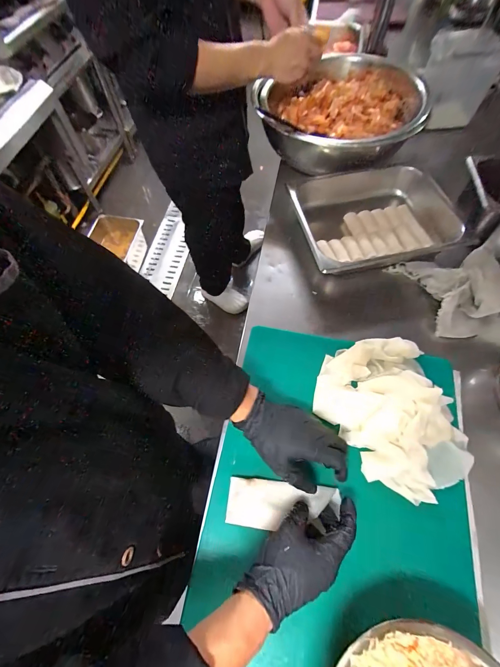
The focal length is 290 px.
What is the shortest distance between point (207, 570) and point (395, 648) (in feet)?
0.711

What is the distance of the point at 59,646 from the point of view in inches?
8.85

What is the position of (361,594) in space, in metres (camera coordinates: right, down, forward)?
(0.138, 0.325, 0.363)

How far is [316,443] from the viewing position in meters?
0.377

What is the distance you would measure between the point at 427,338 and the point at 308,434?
0.331m

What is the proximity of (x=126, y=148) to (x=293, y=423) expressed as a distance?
2559mm

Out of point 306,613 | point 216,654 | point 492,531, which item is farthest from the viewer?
point 492,531

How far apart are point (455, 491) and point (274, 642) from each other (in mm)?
302

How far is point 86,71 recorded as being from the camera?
72.39 inches

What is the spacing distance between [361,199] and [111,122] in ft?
7.238

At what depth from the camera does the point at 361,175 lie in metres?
0.686

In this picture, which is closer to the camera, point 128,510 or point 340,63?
point 128,510

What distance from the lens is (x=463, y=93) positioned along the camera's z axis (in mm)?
858

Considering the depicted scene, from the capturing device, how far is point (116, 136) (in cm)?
189.5

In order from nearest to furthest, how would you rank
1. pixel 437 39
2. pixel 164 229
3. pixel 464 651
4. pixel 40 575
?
pixel 40 575
pixel 464 651
pixel 437 39
pixel 164 229

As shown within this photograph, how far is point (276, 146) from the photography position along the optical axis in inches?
28.45

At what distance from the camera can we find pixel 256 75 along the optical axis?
0.671 meters

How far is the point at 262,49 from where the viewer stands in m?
0.573

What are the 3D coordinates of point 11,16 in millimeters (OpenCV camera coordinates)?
(-1001, -1333, 1223)

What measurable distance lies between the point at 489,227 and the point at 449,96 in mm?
581

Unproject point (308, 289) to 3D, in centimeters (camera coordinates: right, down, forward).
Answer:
(12.0, -9.1, 59.9)

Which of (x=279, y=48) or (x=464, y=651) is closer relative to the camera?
(x=464, y=651)

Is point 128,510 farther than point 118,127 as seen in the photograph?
No
